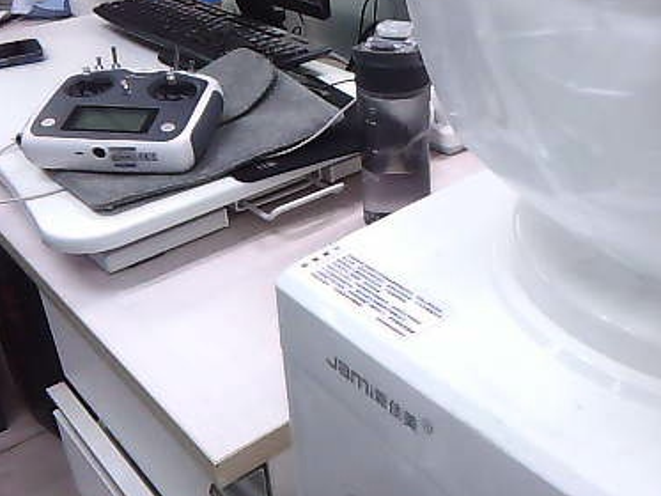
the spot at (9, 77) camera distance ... 115.5 centimetres
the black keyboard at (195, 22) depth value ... 121.5 centimetres
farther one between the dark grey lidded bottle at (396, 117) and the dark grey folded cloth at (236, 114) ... the dark grey folded cloth
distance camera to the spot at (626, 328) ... 29.6 centimetres
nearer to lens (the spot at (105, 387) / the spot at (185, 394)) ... the spot at (185, 394)
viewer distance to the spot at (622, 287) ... 30.9 centimetres
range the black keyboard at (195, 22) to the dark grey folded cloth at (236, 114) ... 38.1 centimetres
